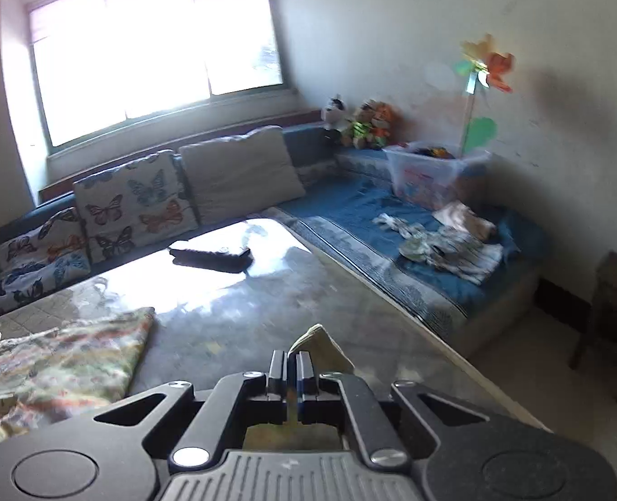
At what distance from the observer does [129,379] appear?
300mm

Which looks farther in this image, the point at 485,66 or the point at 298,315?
the point at 485,66

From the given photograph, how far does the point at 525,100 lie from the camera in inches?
40.49

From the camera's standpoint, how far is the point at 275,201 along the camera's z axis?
1868 mm

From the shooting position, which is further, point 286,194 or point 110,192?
point 286,194

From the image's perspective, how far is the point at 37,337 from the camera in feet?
1.253

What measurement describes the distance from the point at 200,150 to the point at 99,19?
1.734 meters

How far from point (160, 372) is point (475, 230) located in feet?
3.611

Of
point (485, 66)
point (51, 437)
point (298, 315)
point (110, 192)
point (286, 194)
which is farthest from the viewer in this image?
point (286, 194)

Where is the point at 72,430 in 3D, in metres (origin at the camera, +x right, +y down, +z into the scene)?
(-0.051, 0.038, 0.051)

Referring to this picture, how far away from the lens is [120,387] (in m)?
0.286

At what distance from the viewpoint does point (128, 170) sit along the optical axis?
1.589 metres

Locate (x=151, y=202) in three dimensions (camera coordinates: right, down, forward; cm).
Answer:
(-83.7, -27.2, 165.0)

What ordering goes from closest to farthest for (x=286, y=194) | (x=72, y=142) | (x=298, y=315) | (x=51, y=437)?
(x=51, y=437) < (x=298, y=315) < (x=286, y=194) < (x=72, y=142)

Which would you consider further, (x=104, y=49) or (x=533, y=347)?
(x=104, y=49)

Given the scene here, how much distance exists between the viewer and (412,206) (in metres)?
1.473

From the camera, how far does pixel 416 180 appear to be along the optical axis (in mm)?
1407

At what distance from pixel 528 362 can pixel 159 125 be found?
2.747 m

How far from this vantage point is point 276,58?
268.1cm

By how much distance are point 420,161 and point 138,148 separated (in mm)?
2044

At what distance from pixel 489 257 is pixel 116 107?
273.8 cm

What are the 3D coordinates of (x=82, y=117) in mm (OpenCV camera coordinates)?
(-1786, -1125, 2105)

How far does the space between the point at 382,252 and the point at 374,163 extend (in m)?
0.790
